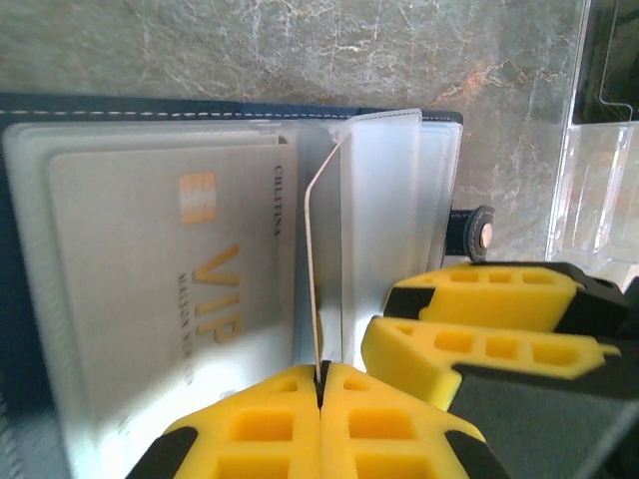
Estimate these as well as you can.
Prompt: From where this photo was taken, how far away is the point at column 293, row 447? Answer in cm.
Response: About 5.8 cm.

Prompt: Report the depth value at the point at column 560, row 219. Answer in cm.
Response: About 27.9 cm.

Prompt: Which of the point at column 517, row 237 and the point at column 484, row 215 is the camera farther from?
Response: The point at column 517, row 237.

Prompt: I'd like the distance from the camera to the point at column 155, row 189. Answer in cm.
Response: About 8.1 cm.

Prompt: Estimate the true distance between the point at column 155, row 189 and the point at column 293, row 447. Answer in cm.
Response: About 5.6 cm.

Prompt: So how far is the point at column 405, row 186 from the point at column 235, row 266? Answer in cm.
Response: About 7.1 cm.

